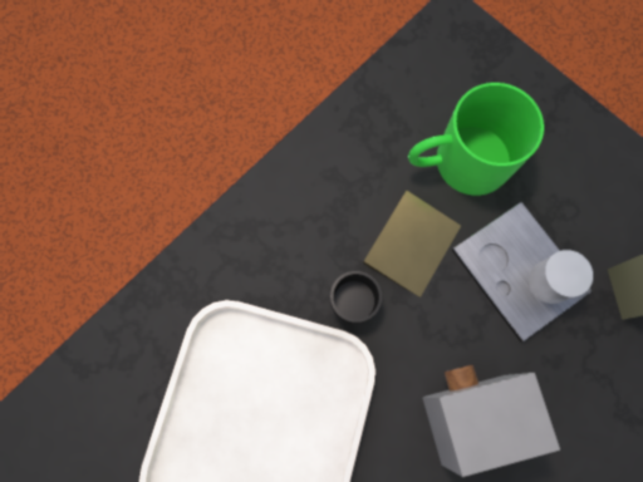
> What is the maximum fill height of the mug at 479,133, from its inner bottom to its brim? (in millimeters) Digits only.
93
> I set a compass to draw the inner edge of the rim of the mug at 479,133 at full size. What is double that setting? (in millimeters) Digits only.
84
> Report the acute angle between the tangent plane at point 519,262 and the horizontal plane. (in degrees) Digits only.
0
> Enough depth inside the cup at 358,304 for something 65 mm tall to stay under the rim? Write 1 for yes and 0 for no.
0
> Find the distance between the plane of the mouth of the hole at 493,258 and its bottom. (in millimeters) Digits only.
6
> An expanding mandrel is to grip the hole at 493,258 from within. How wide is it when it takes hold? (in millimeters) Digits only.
33
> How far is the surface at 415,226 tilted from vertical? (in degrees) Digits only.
80
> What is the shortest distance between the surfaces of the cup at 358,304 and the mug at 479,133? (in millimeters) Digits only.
130
